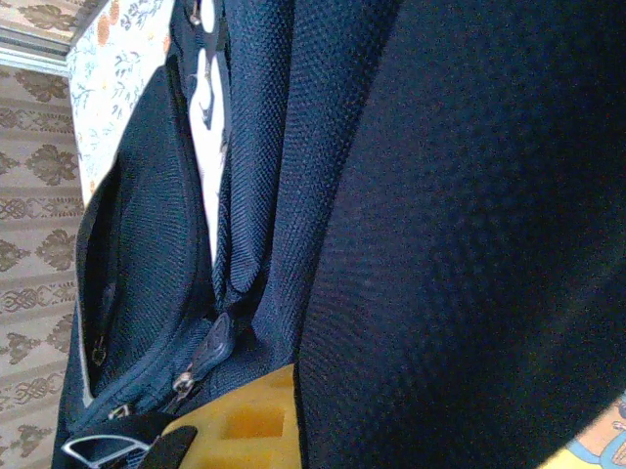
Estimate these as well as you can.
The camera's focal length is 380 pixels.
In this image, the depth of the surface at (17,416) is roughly 0.566m.
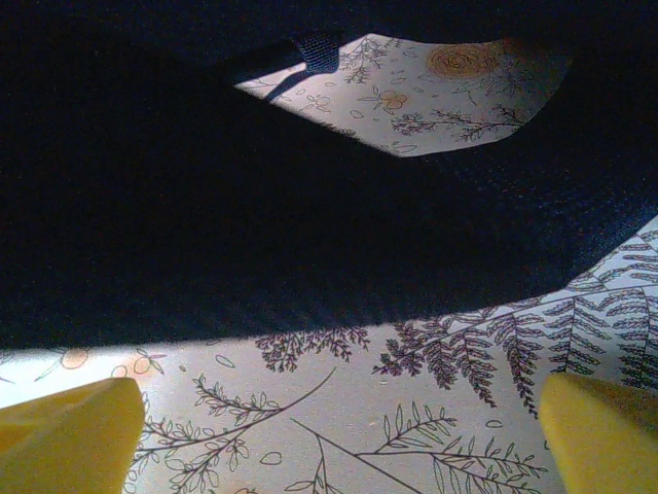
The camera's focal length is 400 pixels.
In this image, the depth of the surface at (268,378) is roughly 0.144m.
